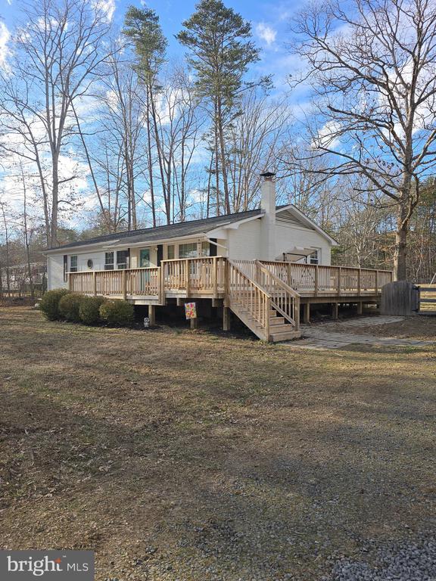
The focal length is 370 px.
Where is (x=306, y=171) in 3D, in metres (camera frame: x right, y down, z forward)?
(3.30, -4.46, 13.74)

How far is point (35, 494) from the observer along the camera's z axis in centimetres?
245

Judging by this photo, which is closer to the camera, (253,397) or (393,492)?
(393,492)

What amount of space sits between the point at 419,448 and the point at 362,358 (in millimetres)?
3997

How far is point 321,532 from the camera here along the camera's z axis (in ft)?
6.62

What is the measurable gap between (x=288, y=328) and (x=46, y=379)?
5802mm

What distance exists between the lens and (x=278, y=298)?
33.0 feet

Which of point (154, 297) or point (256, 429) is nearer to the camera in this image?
point (256, 429)

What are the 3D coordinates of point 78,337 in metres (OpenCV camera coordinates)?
(-3.53, 1.20, 9.29)

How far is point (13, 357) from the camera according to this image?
22.3 feet

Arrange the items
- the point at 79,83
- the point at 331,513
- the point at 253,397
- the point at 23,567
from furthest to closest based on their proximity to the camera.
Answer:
the point at 79,83 → the point at 253,397 → the point at 331,513 → the point at 23,567

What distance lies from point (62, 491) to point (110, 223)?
1224 inches

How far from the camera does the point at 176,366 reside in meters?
6.26

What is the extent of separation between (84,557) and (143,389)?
10.2 ft

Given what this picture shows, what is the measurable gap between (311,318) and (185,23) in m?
19.6

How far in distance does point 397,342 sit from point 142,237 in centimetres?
1140

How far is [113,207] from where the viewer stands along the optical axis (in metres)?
31.9

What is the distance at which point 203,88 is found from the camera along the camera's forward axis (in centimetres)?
2339

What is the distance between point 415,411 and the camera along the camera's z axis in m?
4.06

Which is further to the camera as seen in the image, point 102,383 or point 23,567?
point 102,383

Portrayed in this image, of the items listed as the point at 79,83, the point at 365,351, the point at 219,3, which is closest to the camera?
the point at 365,351

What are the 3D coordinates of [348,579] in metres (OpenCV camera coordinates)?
(0.60, 1.32, 1.68)

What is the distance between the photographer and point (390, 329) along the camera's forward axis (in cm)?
1048
